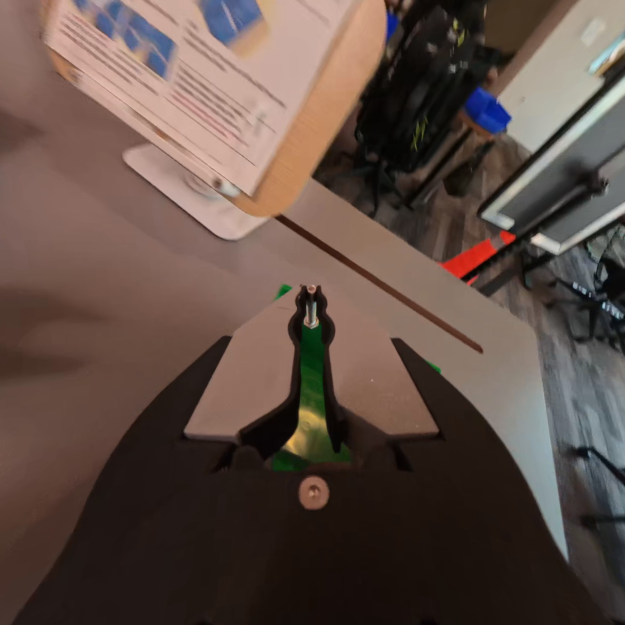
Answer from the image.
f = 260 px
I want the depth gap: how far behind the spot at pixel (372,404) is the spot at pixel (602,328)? 95.2 inches
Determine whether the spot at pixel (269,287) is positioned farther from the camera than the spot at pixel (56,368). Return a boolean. true
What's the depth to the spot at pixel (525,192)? 22.2 inches
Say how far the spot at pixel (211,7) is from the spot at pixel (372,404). 15.3 inches
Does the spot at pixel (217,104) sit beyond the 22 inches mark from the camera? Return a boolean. false
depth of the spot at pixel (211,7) 10.1 inches
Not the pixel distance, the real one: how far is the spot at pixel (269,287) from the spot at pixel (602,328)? 138.2 inches
